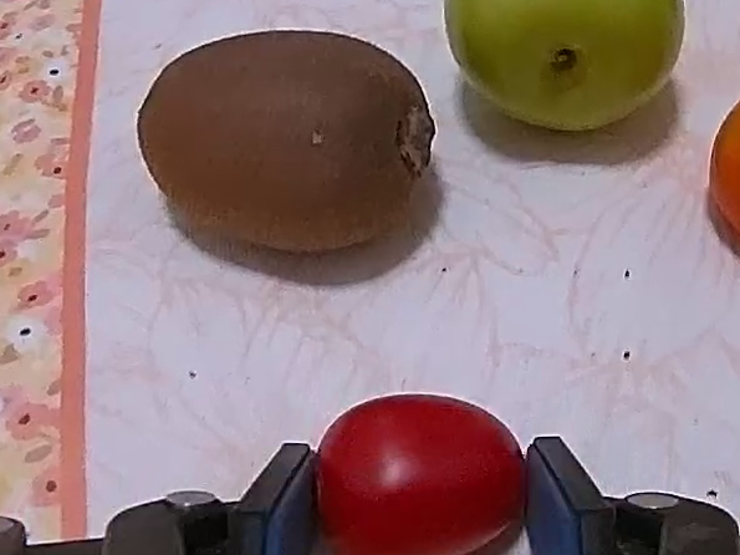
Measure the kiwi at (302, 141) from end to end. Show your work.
True size ≈ 6.3 cm
Edge pixels: (138, 141), (430, 141)
Size in pixels = 430 − 138 = 292 px
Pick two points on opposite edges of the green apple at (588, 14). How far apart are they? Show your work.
True size ≈ 5.2 cm
Edge pixels: (445, 14), (682, 14)
Size in pixels = 682 − 445 = 237 px
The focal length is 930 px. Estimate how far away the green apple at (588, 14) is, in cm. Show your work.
Distance = focal length × true size ÷ size in pixels = 930 × 5.2 ÷ 237 = 20.4 cm
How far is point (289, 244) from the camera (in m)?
0.189
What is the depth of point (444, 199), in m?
0.210
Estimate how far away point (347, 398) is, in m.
0.181
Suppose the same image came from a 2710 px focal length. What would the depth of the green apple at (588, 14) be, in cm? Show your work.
Distance = focal length × true size ÷ size in pixels = 2710 × 5.2 ÷ 237 = 59.5 cm
